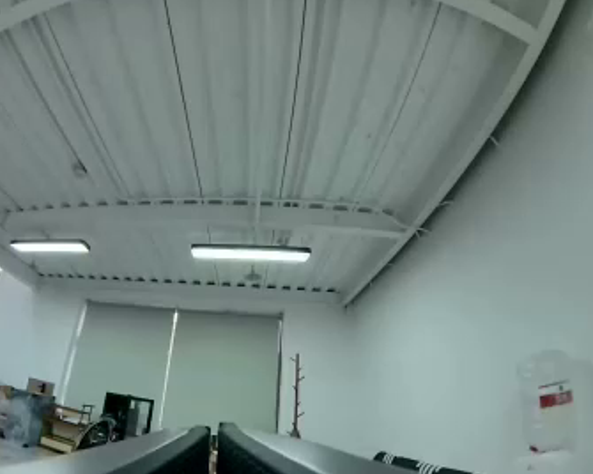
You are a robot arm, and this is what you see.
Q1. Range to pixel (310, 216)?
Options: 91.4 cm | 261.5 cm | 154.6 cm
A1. 261.5 cm

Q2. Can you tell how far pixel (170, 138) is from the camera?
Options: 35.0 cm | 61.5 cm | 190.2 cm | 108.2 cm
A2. 190.2 cm

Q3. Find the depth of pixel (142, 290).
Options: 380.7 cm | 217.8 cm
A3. 380.7 cm

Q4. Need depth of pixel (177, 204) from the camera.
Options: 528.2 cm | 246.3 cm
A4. 246.3 cm

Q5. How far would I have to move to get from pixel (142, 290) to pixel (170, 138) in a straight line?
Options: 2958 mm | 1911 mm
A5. 2958 mm

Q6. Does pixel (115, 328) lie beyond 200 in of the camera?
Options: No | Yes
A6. No

